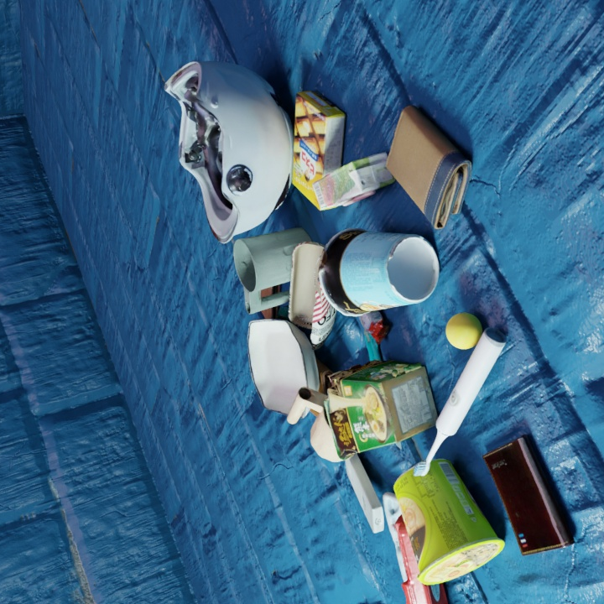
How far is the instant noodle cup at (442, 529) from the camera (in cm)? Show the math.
Edges: (435, 460), (472, 571)
Actual span ≈ 14.4 cm
Span in pixels = sqrt((472 - 435)^2 + (571 - 460)^2) = 117 px
Focal length ≈ 770 px
Distance = focal length * actual span / span in pixels = 770 * 14.4 / 117 = 94.8 cm
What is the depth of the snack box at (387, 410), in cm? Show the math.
Edges: (327, 419), (432, 390)
Actual span ≈ 14.1 cm
Span in pixels = sqrt((432 - 327)^2 + (419 - 390)^2) = 109 px
Distance = focal length * actual span / span in pixels = 770 * 14.1 / 109 = 99.6 cm
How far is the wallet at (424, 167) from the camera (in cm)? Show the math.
Edges: (394, 132), (462, 205)
Actual span ≈ 10.9 cm
Span in pixels = sqrt((462 - 394)^2 + (205 - 132)^2) = 100 px
Distance = focal length * actual span / span in pixels = 770 * 10.9 / 100 = 83.9 cm
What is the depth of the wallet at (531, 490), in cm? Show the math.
Edges: (500, 447), (548, 550)
Actual span ≈ 12.6 cm
Span in pixels = sqrt((548 - 500)^2 + (550 - 447)^2) = 114 px
Distance = focal length * actual span / span in pixels = 770 * 12.6 / 114 = 85.1 cm
